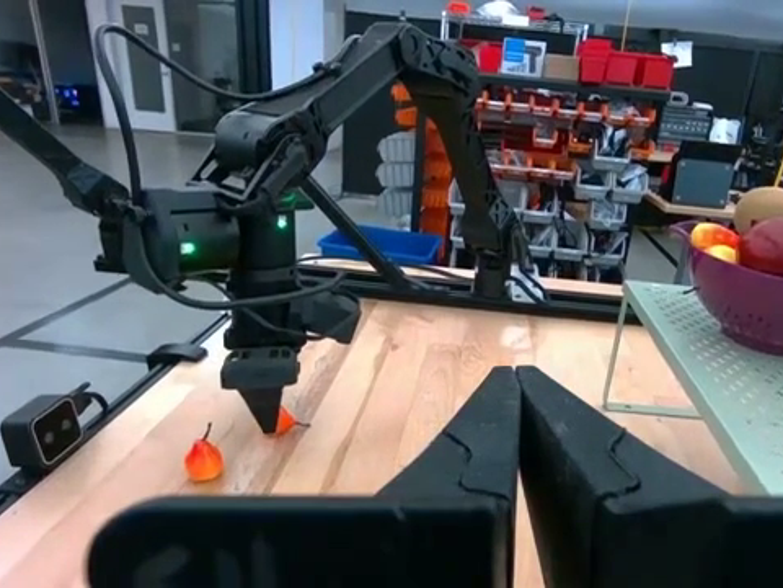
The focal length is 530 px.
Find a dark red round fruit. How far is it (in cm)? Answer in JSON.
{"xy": [775, 250], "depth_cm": 36.0}
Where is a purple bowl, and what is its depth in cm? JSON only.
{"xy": [782, 316], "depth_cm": 36.8}
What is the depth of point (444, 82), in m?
0.57
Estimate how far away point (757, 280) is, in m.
0.36
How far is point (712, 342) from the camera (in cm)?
42.0
